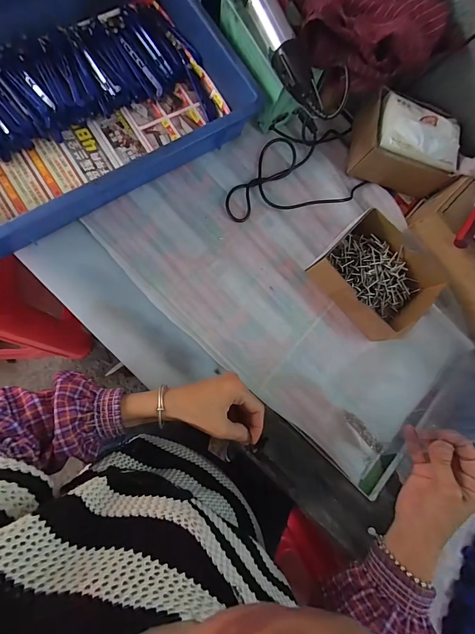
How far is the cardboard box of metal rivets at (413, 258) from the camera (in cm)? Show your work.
Opposite edges: (356, 224), (433, 303)
Physical size ≈ 16.5 cm
Size in pixels = √((433 − 356)² + (303 − 224)²) = 110 px
Focal length ≈ 320 px
Distance = focal length × physical size ÷ size in pixels = 320 × 16.5 ÷ 110 = 48.0 cm
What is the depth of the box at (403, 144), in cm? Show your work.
Opposite edges: (352, 126), (458, 163)
Physical size ≈ 17.4 cm
Size in pixels = √((458 − 352)² + (163 − 126)²) = 112 px
Distance = focal length × physical size ÷ size in pixels = 320 × 17.4 ÷ 112 = 49.7 cm
